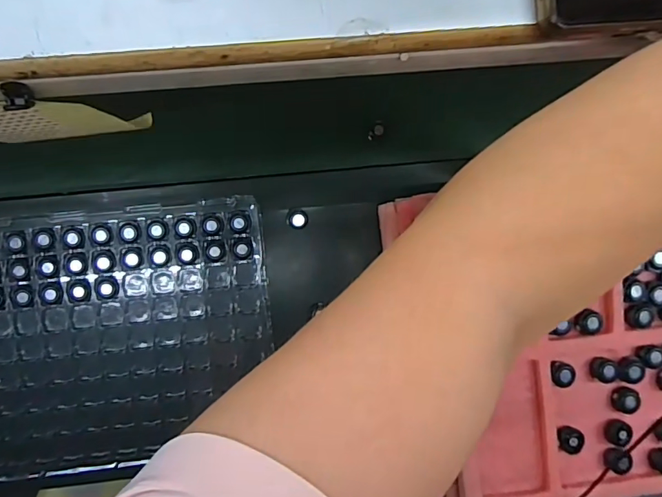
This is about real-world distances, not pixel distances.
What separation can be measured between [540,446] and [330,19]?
58.2 cm

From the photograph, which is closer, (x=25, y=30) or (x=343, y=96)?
(x=25, y=30)

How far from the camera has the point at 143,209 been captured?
24.32 inches

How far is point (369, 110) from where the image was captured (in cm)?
67.6

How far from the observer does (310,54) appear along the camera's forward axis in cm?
21.5

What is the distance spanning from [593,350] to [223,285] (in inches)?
18.54

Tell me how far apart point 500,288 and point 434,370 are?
0.120ft

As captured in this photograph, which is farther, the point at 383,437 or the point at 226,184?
the point at 226,184

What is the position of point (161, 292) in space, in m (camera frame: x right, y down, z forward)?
(-0.242, 0.062, 0.635)

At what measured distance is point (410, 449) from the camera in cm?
15.5

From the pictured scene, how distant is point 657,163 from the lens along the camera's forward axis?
7.09 inches

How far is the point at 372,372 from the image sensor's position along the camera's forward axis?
0.155 m

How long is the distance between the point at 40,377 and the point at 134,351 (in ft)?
0.456

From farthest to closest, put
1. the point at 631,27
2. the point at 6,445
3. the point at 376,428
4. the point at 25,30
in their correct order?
the point at 6,445, the point at 631,27, the point at 25,30, the point at 376,428

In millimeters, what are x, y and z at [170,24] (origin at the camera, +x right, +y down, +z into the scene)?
(-70, -98, 197)

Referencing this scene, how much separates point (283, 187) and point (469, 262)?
0.577 m

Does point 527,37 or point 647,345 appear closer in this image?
point 527,37

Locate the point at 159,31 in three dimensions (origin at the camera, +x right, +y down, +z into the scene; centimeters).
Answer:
(-7.6, -9.5, 19.6)

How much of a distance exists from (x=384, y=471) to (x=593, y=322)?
0.544 m

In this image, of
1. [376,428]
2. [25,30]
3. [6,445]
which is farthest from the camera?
[6,445]

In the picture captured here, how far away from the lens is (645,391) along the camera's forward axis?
0.632 m

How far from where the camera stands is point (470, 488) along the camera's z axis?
23.17 inches

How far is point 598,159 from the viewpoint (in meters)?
0.177
